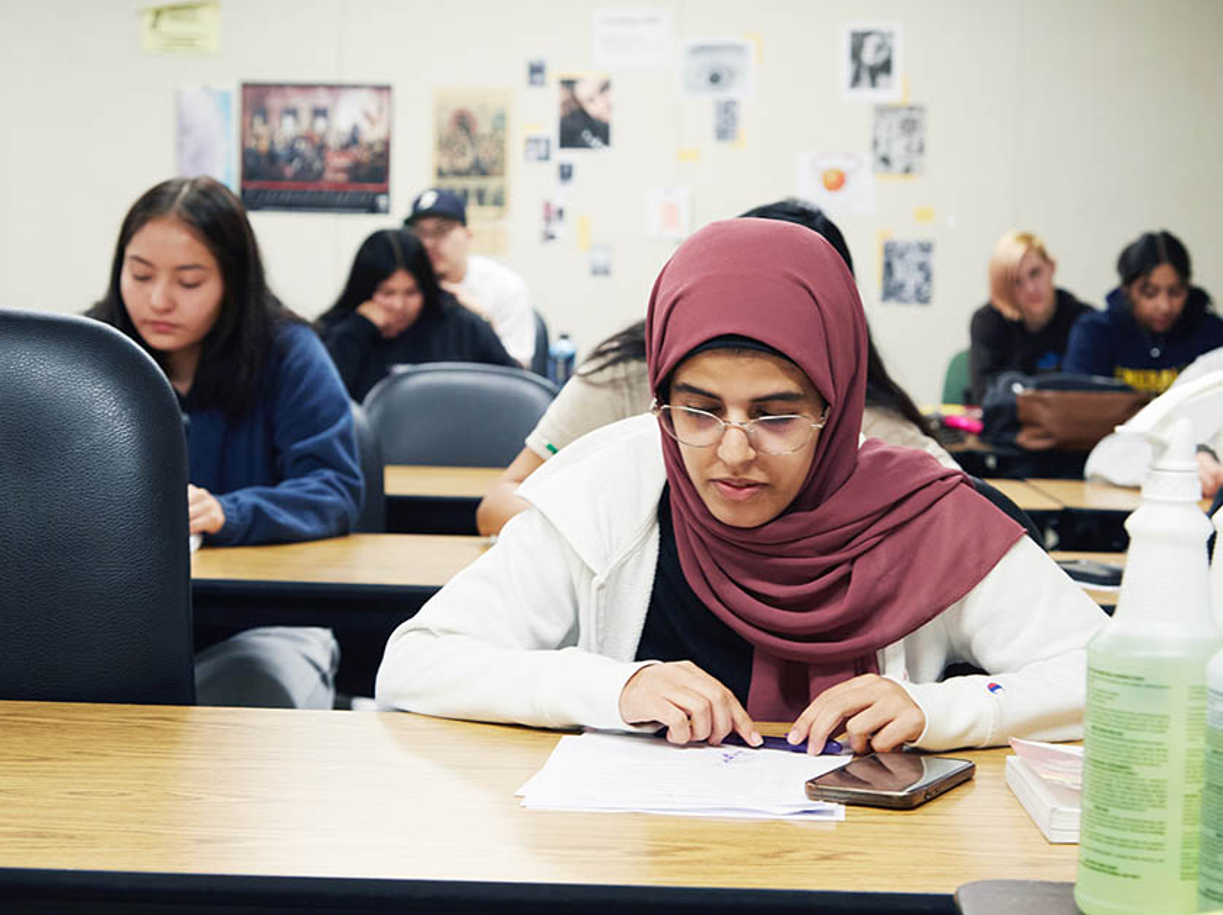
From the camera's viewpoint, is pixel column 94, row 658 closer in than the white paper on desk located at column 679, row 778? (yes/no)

no

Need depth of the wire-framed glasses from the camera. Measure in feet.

6.3 ft.

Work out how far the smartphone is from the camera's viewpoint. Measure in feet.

It's roughly 5.6 ft from the lens.

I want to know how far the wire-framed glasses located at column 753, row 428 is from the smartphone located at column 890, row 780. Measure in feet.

Around 1.2 ft, point to point.

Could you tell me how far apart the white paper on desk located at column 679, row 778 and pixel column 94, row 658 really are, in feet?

Approximately 2.0 ft.

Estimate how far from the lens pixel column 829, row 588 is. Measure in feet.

6.4 ft, roughly.

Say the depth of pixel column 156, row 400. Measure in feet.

Roughly 6.7 ft.

